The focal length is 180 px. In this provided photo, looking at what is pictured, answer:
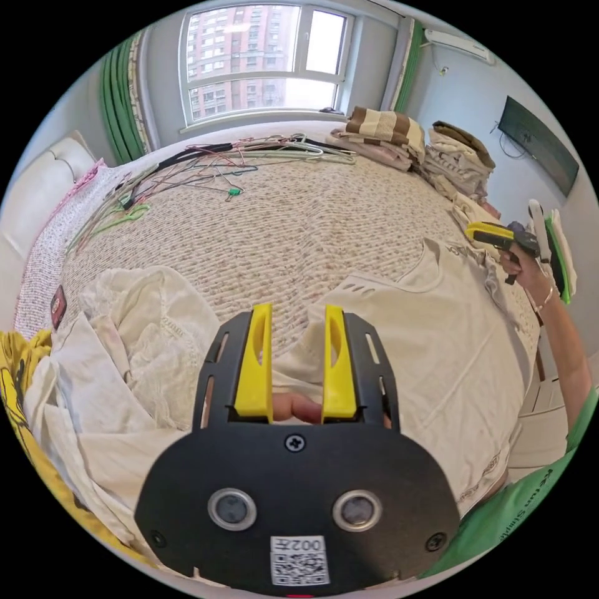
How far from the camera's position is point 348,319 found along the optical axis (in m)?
0.104

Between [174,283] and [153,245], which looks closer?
[174,283]

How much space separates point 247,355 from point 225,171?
22.53 inches

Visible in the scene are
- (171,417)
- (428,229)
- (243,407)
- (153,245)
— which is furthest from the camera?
(428,229)

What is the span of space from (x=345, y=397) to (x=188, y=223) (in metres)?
0.408

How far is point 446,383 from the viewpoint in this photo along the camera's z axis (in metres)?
0.197

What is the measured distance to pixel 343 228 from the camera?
1.038 ft

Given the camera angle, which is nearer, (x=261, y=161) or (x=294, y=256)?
(x=294, y=256)

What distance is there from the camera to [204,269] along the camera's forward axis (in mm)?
254

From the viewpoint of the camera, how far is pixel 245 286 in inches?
9.74

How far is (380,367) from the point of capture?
3.04 inches

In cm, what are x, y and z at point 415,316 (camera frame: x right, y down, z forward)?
(17.4, 1.6, 24.2)

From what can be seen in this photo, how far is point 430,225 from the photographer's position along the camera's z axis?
36.8 cm

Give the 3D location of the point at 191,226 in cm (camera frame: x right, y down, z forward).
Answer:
(-22.9, -16.3, 29.7)

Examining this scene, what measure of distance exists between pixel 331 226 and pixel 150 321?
1.099ft

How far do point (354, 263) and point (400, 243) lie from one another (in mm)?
134

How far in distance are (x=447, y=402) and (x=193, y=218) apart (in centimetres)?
57.1

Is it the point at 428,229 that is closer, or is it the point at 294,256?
the point at 294,256

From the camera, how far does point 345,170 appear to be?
0.446 metres

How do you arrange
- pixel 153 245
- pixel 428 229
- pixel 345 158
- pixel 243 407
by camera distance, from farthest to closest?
pixel 345 158 → pixel 428 229 → pixel 153 245 → pixel 243 407

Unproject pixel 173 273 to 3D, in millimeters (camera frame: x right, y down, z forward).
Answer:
(-194, -48, 218)

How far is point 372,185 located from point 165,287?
0.557 m

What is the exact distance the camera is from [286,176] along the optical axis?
401 mm
